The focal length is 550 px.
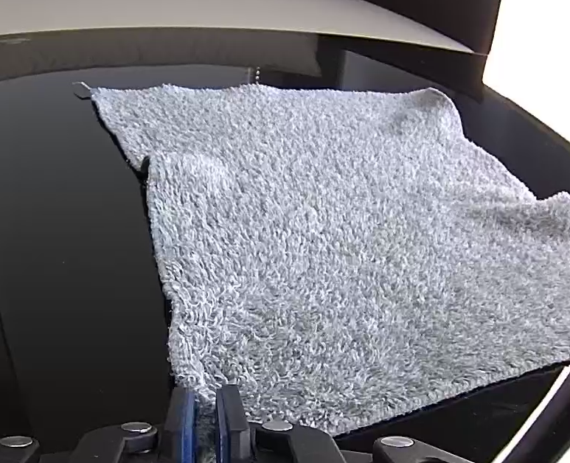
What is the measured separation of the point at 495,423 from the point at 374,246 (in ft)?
0.343

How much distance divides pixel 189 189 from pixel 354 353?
0.121 m

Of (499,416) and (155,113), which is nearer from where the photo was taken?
(499,416)

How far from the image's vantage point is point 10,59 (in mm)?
440

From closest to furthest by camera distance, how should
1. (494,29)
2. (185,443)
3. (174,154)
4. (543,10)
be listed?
(185,443)
(174,154)
(494,29)
(543,10)

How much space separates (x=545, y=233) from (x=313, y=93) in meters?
0.207

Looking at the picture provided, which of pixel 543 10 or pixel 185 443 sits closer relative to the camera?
pixel 185 443

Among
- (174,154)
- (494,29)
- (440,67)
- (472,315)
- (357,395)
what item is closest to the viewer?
(357,395)

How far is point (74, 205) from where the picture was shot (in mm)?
264

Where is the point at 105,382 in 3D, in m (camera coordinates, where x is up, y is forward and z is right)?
(-0.052, 0.177, -0.061)

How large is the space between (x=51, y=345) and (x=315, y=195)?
0.514ft

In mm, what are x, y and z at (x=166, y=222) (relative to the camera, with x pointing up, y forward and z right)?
(4, 247, -54)

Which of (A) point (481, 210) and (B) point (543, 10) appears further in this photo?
(B) point (543, 10)

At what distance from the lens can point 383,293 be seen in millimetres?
230

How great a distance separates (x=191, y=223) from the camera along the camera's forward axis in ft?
0.817

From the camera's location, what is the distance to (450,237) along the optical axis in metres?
0.278

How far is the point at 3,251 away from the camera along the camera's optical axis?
22.6 centimetres

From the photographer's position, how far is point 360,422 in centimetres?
16.8

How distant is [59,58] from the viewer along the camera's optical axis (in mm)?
447

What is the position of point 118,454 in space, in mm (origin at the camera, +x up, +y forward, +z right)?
(-39, 87, -28)

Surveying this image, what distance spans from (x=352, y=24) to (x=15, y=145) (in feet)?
2.385

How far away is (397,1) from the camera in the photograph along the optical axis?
1153mm

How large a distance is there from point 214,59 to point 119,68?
9.1 centimetres
